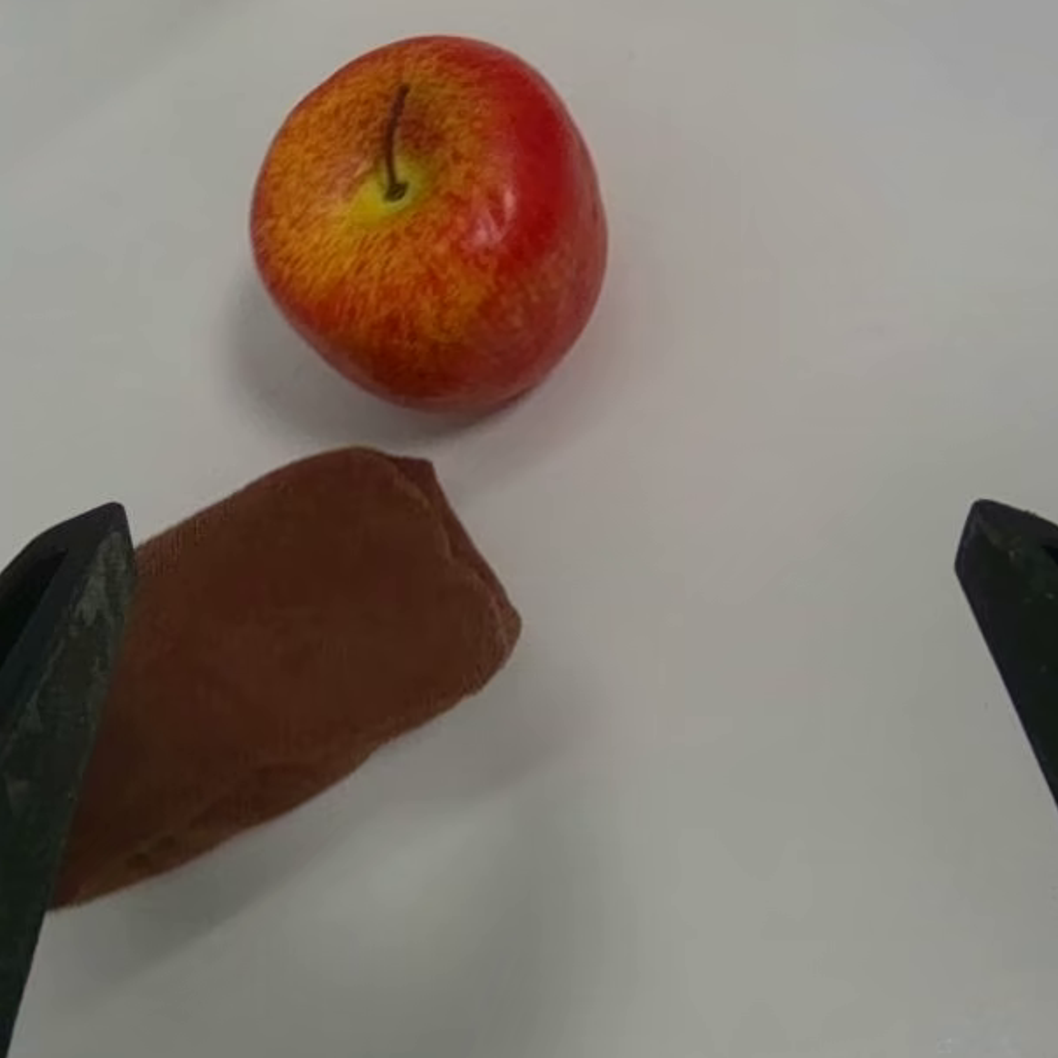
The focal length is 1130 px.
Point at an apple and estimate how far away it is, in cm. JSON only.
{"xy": [426, 200], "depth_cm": 23.1}
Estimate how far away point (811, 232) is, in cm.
27.9
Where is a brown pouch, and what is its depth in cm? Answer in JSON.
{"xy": [324, 620], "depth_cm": 21.7}
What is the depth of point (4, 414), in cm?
33.4
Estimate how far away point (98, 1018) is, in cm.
27.8
